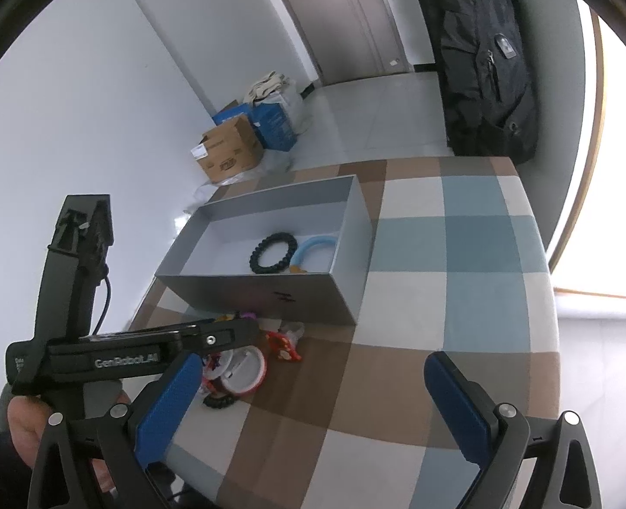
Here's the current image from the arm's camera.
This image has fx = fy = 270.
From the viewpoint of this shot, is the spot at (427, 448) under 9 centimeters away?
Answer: no
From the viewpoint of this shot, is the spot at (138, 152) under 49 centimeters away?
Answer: no
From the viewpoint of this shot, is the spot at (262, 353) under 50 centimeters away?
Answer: yes
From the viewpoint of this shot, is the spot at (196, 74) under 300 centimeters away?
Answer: yes
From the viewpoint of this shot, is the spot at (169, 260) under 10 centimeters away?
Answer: no
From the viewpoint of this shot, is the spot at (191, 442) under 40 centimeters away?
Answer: yes
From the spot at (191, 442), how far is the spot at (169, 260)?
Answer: around 17.3 centimeters
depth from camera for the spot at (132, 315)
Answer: around 91.9 centimeters
